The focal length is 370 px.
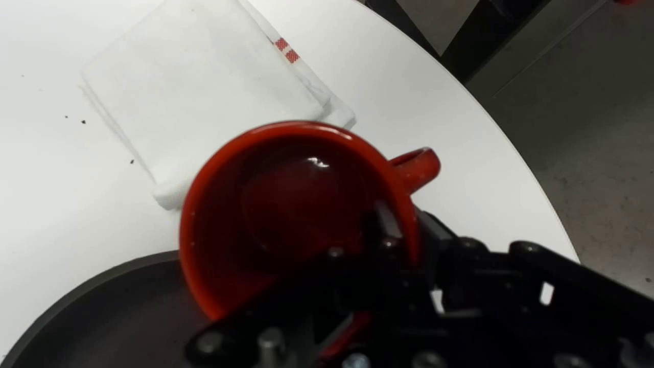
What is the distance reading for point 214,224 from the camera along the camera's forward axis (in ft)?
0.577

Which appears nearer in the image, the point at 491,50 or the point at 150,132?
the point at 150,132

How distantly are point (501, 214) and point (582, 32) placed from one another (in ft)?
3.614

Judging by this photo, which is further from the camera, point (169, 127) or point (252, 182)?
point (169, 127)

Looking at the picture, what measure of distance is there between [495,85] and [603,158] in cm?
35.9

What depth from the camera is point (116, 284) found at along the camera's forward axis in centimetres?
26.7

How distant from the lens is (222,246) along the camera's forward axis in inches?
7.16

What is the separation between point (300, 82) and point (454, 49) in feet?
2.090

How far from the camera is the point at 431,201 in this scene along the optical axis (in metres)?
0.309

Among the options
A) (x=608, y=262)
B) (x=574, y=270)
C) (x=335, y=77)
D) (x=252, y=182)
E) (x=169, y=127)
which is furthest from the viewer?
(x=608, y=262)

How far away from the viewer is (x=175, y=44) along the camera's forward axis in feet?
1.002

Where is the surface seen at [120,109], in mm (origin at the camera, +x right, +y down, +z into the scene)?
(-166, -60, 301)

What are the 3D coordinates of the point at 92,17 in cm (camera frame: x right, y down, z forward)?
(-20.5, -14.6, 32.7)

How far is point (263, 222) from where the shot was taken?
20.2 centimetres

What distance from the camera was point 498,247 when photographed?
304 millimetres

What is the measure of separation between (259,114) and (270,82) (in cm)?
2.7

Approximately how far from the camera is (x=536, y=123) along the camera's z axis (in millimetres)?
1062

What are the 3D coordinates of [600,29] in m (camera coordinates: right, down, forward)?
(0.802, -0.457, 1.102)

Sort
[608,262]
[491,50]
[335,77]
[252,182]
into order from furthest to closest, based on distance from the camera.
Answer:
[608,262] > [491,50] > [335,77] > [252,182]

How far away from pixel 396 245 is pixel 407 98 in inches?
8.67

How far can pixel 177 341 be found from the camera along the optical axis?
0.966ft

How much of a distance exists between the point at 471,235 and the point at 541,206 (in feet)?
0.205

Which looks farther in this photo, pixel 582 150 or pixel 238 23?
pixel 582 150
